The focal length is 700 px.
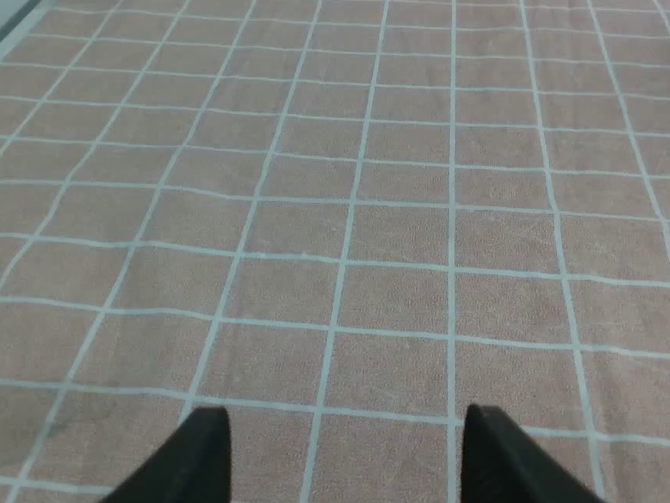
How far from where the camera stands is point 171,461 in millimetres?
93

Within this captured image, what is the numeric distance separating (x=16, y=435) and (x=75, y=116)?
0.647 feet

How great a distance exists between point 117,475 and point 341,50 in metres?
0.29

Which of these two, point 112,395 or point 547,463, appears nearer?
point 547,463

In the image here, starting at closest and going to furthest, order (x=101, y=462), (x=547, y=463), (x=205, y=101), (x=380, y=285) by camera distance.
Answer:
(x=547, y=463), (x=101, y=462), (x=380, y=285), (x=205, y=101)

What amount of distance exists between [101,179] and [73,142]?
0.04 metres

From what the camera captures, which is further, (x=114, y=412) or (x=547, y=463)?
(x=114, y=412)

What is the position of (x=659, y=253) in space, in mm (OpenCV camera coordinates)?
(137, 1, 299)

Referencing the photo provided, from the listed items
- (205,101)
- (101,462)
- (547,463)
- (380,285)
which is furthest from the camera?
(205,101)

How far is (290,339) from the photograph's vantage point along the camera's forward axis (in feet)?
0.86

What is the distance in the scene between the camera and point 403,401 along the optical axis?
9.54 inches

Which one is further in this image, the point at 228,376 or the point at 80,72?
the point at 80,72

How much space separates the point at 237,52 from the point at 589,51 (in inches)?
8.37

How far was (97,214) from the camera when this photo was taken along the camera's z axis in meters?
0.32

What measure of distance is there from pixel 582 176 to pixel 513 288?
0.288ft

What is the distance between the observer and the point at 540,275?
0.29 metres

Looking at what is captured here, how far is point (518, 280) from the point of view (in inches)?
11.26

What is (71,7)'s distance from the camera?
18.43 inches

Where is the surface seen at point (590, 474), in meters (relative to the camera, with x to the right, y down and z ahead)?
(0.081, 0.071, 0.222)

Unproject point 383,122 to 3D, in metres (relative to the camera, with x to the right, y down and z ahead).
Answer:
(0.025, -0.068, 0.372)

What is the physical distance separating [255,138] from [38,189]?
10.7cm

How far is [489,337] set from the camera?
264 millimetres

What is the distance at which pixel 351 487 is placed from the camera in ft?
0.72
